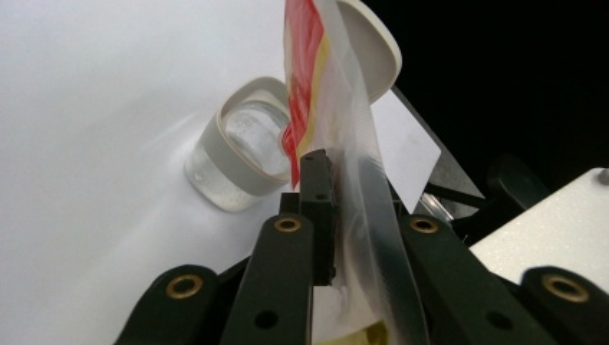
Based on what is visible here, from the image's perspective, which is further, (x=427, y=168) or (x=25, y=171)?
(x=427, y=168)

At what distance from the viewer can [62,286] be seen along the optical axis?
21.3 cm

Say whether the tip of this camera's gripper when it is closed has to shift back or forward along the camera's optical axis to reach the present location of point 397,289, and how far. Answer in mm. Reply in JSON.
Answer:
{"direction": "back", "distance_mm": 46}

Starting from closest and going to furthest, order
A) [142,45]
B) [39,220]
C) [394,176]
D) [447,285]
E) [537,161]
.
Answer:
[447,285], [39,220], [142,45], [394,176], [537,161]

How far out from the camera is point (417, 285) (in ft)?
0.21

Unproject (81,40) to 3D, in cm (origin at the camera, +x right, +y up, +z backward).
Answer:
(-19.5, 11.5, -27.0)

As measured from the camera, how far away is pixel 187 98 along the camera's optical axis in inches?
12.01

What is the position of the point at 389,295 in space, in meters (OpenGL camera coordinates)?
(0.018, -0.026, -0.065)

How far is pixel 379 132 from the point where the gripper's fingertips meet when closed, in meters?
0.34

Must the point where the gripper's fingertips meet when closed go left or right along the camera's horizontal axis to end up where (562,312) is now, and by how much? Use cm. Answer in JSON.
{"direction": "right", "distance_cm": 3.6}

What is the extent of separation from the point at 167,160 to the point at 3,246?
12.1cm

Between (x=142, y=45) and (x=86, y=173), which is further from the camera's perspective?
(x=142, y=45)

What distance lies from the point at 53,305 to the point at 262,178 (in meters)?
0.16

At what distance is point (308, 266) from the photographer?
6.4 centimetres

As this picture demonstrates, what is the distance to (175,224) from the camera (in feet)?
0.86

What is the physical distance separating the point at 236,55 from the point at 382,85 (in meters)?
0.20

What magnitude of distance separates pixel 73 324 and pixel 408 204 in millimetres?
369

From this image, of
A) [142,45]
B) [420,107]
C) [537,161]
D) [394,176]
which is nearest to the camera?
[142,45]

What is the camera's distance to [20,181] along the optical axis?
0.719 ft

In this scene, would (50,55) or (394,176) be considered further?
(394,176)

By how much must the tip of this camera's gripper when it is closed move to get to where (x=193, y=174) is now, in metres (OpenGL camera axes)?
(-0.106, 0.000, -0.157)

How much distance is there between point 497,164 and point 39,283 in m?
0.51

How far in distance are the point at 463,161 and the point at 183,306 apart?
1.47 metres

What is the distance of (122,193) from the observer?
0.25 m

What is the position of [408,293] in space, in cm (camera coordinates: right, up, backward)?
(2.2, -2.5, -6.4)

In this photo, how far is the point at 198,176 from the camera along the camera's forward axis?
0.862 ft

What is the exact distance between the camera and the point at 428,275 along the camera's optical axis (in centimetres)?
6.1
